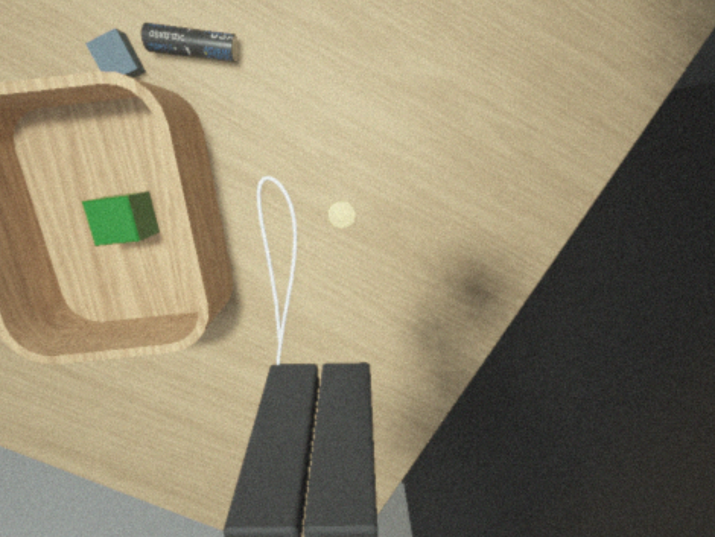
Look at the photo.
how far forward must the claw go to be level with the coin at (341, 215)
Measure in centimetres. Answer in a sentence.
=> The approach-axis offset between the TCP and the coin at (341, 215) is 26.8 centimetres.
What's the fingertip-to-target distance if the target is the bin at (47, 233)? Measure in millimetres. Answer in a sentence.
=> Measured at the fingertips, my distance to the bin at (47, 233) is 386 millimetres.
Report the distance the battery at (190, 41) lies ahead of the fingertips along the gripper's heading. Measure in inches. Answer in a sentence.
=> Along where the gripper points, the separation between its tips and the battery at (190, 41) is 10.8 inches.
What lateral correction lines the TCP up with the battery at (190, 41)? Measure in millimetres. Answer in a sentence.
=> Compared with the fingertips, the battery at (190, 41) sits off to the side by 121 millimetres to the left.
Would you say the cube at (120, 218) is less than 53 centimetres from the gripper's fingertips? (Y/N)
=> Y.
